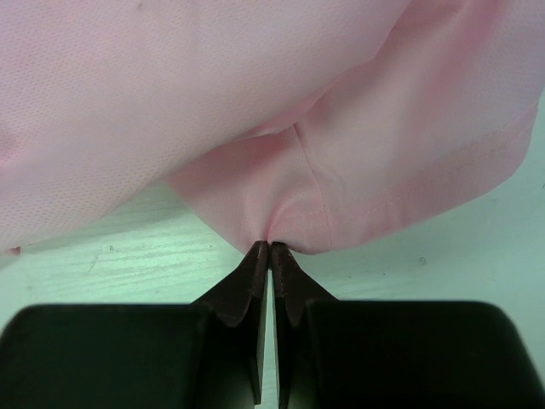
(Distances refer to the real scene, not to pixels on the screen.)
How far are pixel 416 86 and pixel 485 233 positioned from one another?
7.7 cm

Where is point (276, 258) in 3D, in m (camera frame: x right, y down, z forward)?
(0.002, 0.020, 0.119)

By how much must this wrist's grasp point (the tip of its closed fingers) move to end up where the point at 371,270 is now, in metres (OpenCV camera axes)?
(0.049, 0.011, 0.011)

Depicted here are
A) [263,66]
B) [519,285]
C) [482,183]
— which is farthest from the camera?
[519,285]

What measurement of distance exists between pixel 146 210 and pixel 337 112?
3.71 inches

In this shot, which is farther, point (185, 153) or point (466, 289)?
point (466, 289)

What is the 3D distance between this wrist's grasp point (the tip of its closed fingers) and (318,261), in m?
0.026

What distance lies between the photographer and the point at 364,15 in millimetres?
113

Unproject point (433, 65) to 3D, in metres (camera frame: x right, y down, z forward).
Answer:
(0.064, -0.054, 0.129)

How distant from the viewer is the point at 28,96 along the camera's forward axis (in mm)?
130

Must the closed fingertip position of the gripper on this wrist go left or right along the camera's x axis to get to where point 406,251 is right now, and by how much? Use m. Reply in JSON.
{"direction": "right", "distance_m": 0.064}

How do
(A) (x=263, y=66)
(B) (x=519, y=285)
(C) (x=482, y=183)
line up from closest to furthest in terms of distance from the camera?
(A) (x=263, y=66)
(C) (x=482, y=183)
(B) (x=519, y=285)

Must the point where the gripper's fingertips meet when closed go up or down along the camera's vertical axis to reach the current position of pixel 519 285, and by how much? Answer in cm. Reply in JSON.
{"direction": "down", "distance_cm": 1.9}

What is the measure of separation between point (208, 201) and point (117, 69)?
6.3cm

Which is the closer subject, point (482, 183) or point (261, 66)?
point (261, 66)

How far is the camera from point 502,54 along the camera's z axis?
122mm

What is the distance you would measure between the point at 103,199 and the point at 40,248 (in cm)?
5.7

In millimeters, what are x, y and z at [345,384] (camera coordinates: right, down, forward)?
(7, 16, 29)

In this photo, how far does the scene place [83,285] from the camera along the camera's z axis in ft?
0.539

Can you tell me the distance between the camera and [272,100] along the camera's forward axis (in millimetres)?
123

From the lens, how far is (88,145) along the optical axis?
0.131 meters

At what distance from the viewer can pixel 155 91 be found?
0.411ft

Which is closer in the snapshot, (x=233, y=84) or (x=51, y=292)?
(x=233, y=84)

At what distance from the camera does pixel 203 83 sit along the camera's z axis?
12.0cm

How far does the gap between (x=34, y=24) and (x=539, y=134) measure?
0.207 metres

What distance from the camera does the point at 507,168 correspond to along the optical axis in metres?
0.137

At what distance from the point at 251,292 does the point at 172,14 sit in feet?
0.329
